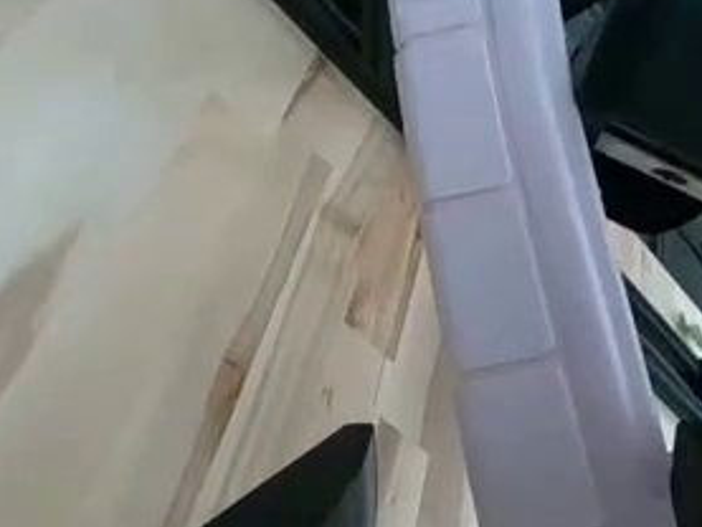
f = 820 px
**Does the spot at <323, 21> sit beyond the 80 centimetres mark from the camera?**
no

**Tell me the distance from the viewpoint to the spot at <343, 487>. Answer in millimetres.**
Depth: 84 millimetres.

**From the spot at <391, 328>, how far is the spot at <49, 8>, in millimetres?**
Somewhere around 250 millimetres.

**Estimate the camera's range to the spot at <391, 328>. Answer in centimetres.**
51.2 centimetres from the camera.

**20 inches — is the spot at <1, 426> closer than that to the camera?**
yes

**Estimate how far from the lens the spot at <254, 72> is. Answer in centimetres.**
The depth is 51.6 centimetres.

